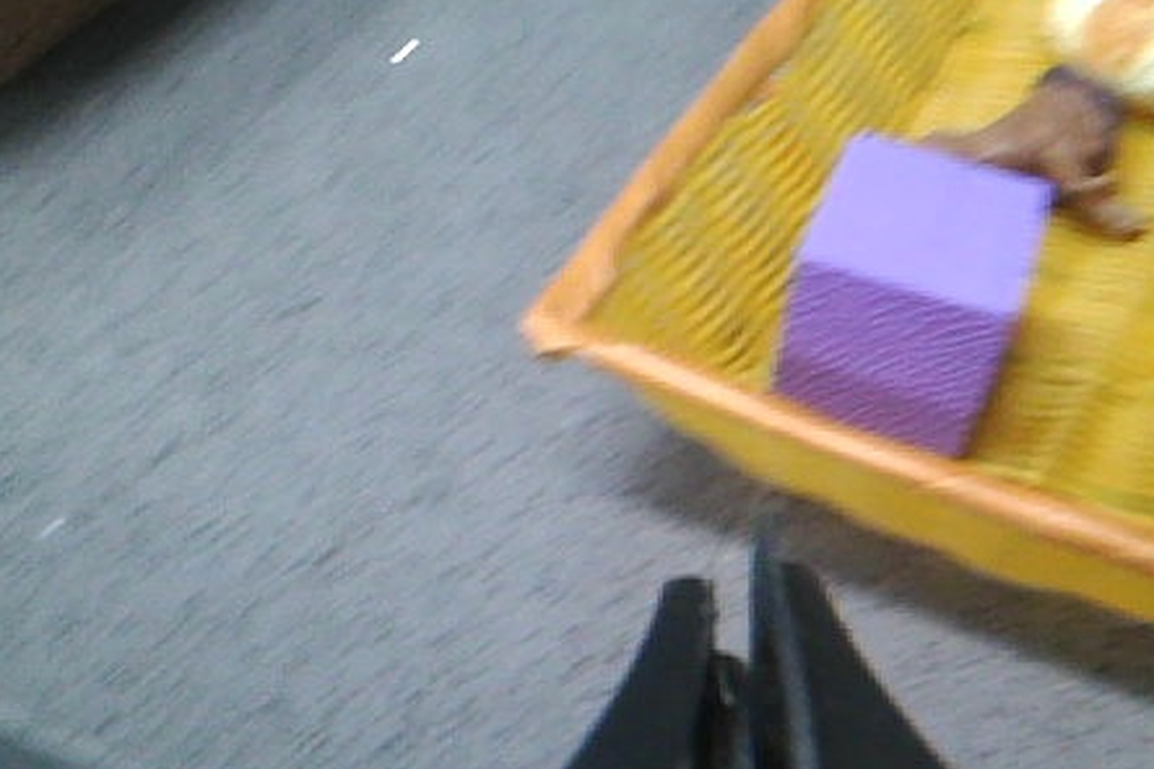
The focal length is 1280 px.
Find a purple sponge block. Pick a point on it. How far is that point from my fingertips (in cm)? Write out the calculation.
Where the fingertips would meet: pixel (752, 671), depth: about 11.7 cm
Purple sponge block: pixel (921, 245), depth: about 34.5 cm
Ahead = object depth - fingertip depth = 34.5 - 11.7 = 22.8 cm
Right of the fingertips: about 5.1 cm
Down from the fingertips: about -5.2 cm
Distance = sqrt(ahead^2 + right^2 + down^2) = sqrt(22.8^2 + 5.1^2 + (-5.2)^2) = 23.9 cm
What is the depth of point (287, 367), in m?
0.408
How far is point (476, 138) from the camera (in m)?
0.495
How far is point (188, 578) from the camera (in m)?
0.352
